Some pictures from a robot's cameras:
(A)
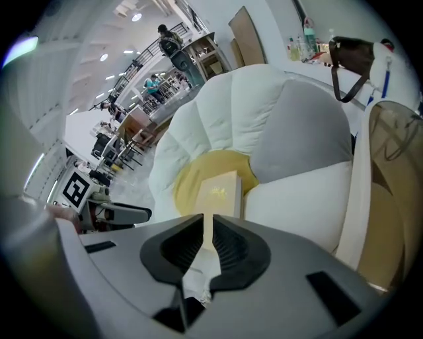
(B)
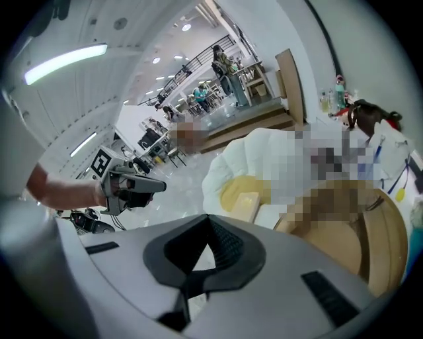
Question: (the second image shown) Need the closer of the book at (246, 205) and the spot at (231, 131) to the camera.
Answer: book at (246, 205)

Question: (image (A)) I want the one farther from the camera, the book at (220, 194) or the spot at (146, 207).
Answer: spot at (146, 207)

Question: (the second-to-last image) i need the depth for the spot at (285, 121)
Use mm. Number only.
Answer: 221

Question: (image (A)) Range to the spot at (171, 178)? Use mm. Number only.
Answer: 535

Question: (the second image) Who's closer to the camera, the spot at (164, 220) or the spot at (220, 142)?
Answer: spot at (164, 220)

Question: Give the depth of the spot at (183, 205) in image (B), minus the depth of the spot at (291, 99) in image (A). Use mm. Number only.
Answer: 1187

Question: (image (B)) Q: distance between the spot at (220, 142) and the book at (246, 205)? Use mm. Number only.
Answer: 1487

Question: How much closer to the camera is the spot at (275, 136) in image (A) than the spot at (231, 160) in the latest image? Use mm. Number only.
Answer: 665

